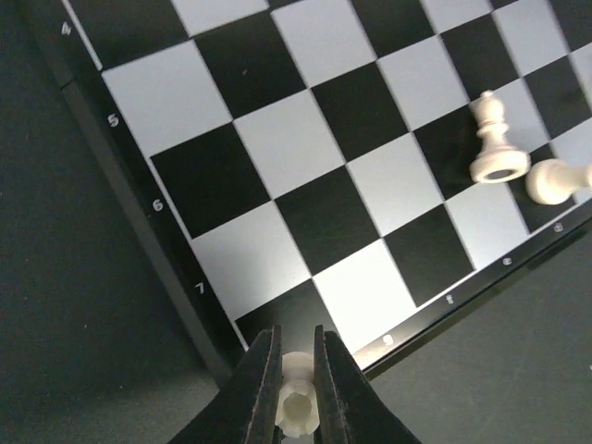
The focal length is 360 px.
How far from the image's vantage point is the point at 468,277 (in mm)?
148

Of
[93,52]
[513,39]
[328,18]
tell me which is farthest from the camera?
[513,39]

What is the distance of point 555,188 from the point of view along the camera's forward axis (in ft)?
0.476

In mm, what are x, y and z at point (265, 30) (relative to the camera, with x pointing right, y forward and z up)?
(-12, 133, 72)

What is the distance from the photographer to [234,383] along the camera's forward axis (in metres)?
0.063

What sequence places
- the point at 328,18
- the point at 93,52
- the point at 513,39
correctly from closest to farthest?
the point at 93,52 < the point at 328,18 < the point at 513,39

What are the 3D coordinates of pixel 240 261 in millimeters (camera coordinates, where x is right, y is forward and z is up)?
(-20, 127, -13)

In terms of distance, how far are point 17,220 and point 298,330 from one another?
0.105m

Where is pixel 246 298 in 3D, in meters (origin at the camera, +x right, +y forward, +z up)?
(-0.018, 0.127, -0.026)

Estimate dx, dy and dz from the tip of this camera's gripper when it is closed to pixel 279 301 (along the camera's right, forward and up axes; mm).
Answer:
(-7, 34, 6)

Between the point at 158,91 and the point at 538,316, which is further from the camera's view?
the point at 538,316

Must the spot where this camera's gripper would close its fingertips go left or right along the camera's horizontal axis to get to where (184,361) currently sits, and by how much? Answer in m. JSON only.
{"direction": "left", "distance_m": 0.043}

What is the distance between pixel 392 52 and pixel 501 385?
0.515ft

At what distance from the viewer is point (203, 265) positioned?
124 millimetres

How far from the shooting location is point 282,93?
0.438 ft

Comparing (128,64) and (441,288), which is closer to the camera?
(128,64)

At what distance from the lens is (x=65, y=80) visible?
4.64 inches

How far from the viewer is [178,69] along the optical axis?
12.5 cm

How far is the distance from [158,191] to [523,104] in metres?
0.158

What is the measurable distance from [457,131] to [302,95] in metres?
0.067

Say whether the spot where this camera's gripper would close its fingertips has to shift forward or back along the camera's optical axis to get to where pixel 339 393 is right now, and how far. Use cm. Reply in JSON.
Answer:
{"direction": "back", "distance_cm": 3.6}

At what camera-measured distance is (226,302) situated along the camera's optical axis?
4.93 inches

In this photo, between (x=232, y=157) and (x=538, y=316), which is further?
(x=538, y=316)

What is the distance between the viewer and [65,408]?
125 millimetres

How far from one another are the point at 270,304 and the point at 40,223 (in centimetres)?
8.5

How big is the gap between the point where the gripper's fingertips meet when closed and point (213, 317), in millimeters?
41

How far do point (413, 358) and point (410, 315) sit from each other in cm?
2.9
